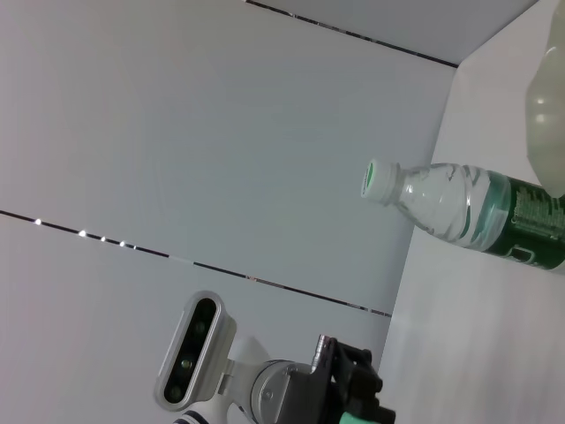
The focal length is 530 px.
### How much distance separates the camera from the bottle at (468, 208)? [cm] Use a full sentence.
In this image, the depth of the bottle at (468, 208) is roughly 37.8 centimetres.

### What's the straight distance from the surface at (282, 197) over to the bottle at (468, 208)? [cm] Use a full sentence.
The actual distance between the surface at (282, 197) and the bottle at (468, 208) is close to 46.3 centimetres.

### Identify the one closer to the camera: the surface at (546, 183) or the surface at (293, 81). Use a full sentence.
Checking the surface at (546, 183) against the surface at (293, 81), the one with less depth is the surface at (546, 183).

